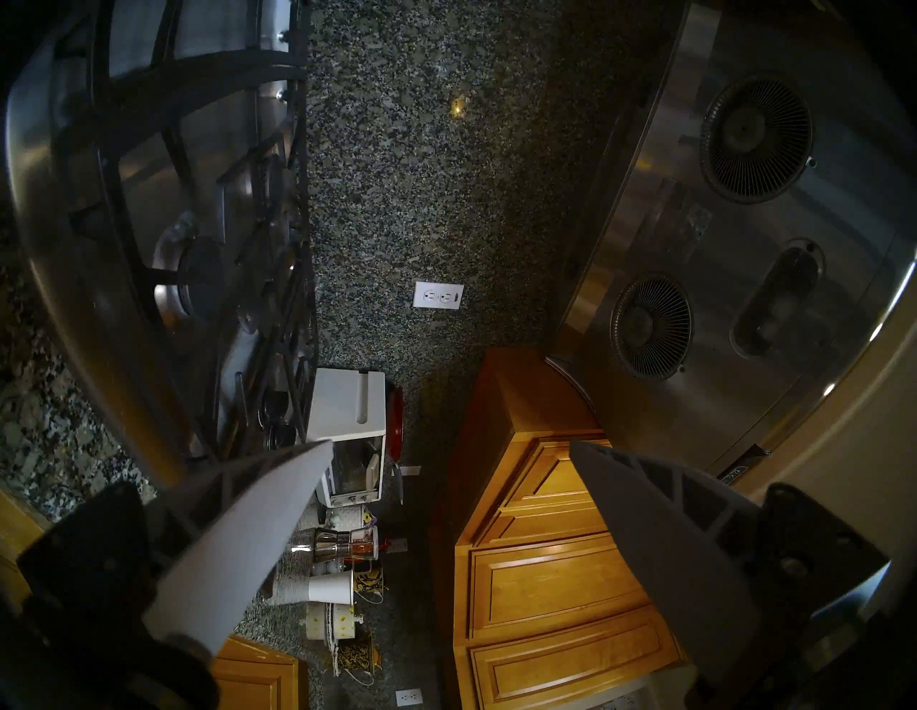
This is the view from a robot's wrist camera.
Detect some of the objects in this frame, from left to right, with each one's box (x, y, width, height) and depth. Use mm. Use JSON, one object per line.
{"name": "white electrical outlet", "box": [413, 281, 51, 29], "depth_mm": 801}
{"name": "wooden cabinet", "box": [430, 348, 250, 362], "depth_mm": 1276}

